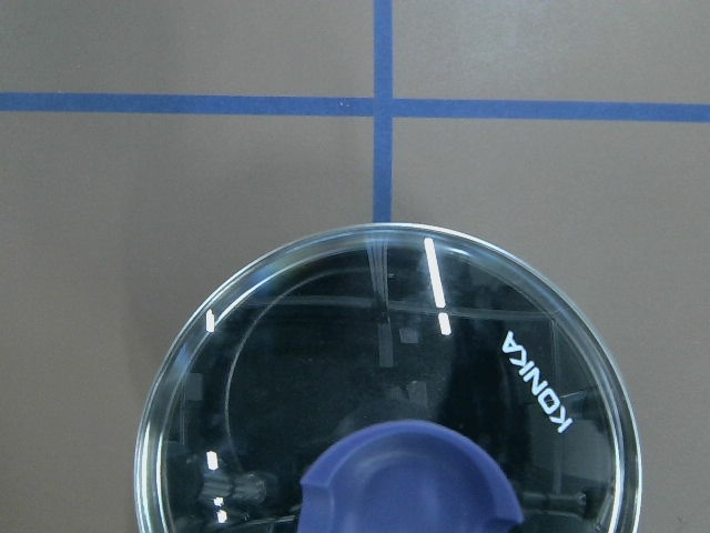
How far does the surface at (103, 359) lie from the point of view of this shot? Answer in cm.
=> 26.8 cm.
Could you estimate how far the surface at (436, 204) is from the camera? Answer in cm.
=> 27.3 cm.
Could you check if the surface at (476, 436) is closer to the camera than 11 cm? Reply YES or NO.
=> NO.
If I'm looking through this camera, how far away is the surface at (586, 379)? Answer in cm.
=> 20.1 cm.
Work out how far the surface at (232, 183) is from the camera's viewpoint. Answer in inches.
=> 10.7 in.
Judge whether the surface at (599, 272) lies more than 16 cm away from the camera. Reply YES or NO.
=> YES.
